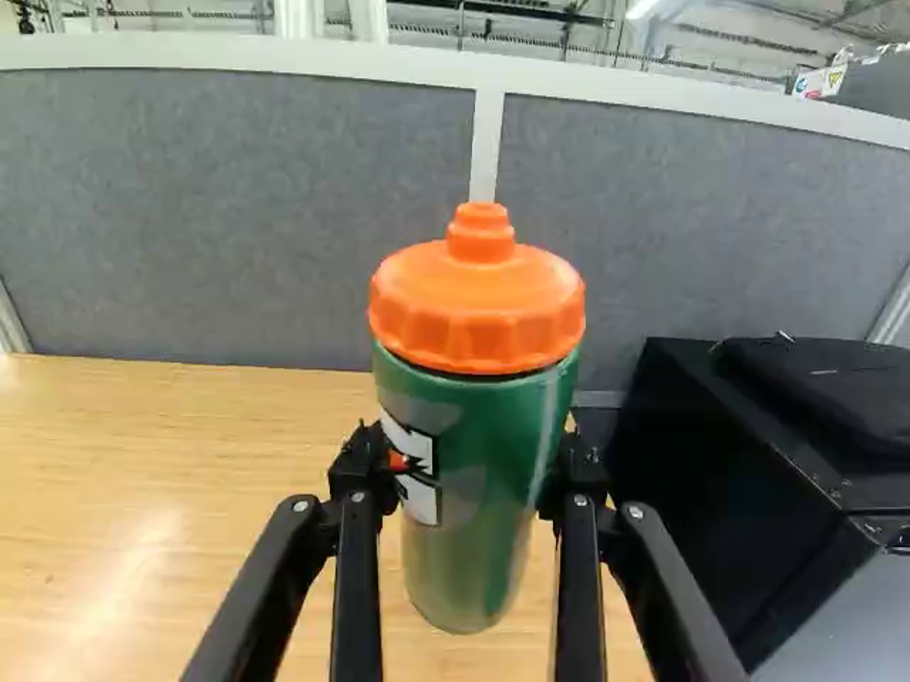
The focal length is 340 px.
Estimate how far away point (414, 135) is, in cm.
50.9
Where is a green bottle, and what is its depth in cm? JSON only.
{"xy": [475, 311], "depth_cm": 8.5}
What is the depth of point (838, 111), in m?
0.502
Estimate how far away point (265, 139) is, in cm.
50.3
